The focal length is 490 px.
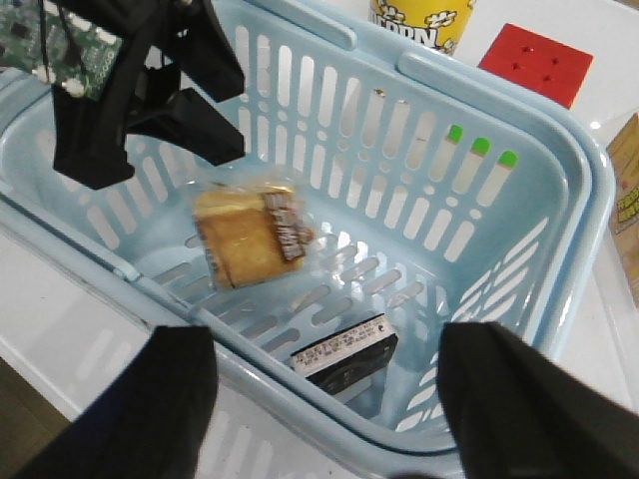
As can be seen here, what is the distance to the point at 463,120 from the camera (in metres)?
0.312

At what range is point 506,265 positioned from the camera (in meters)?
0.311

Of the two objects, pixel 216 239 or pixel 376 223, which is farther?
pixel 376 223

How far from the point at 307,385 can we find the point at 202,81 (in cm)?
17.8

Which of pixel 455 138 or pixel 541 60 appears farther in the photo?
pixel 541 60

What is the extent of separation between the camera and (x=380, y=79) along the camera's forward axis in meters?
0.325

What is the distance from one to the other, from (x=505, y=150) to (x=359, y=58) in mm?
110

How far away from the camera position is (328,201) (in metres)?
0.446

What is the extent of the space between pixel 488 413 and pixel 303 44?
302mm

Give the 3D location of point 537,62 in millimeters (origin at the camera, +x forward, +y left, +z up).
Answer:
(456, -203, 152)

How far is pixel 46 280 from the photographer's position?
0.413m

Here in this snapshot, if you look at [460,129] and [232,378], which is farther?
[460,129]

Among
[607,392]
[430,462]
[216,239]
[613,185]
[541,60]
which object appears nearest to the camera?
[430,462]

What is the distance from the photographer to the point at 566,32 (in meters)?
0.633

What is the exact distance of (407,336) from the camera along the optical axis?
397mm

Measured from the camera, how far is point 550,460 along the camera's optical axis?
2.96 inches

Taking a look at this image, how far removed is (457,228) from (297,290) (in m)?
0.140

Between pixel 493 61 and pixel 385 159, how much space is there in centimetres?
16.9

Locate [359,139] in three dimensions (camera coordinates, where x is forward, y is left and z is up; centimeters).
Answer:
(37.3, -3.3, 6.7)

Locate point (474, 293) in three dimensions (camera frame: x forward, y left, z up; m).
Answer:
(0.356, -0.114, -0.048)

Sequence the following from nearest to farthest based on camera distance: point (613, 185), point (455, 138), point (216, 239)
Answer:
point (613, 185)
point (455, 138)
point (216, 239)

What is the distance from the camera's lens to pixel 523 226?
1.043 ft

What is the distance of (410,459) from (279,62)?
0.282 metres
